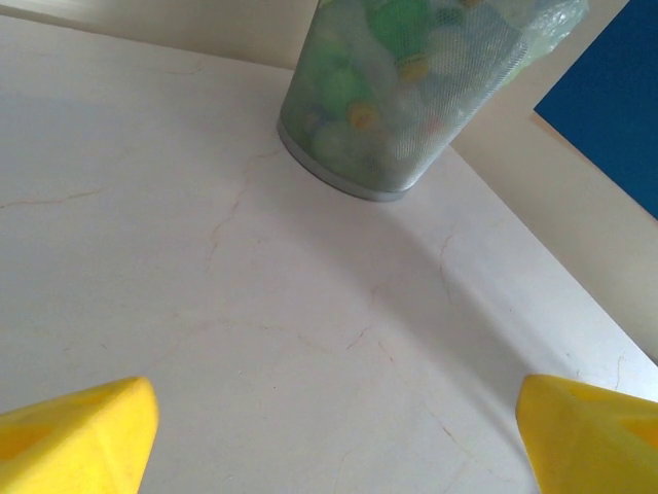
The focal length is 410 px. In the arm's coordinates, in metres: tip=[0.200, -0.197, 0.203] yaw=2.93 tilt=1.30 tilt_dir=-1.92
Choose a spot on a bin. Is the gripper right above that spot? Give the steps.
Bin: at (396, 98)
Where the gripper would land: below the image
Error right in the image ≈ 0.096 m
Error up in the image ≈ 0.365 m
Image right, in the arm's axes = (cos(yaw), sin(yaw)) = (cos(2.93), sin(2.93)) = (-0.978, 0.210)
Image up, in the arm's axes = (-sin(yaw), cos(yaw)) = (-0.210, -0.978)
Move = error right × image right + error up × image up = 0.096 × (-0.978, 0.210) + 0.365 × (-0.210, -0.978) = (-0.171, -0.337) m
New position = tip + move = (0.200, -0.197) + (-0.171, -0.337) = (0.029, -0.534) m
Length of the move = √((-0.171)² + (-0.337)²) = 0.378 m
Lined up (within 0.02 m)? 0.378 ≥ 0.02, so no
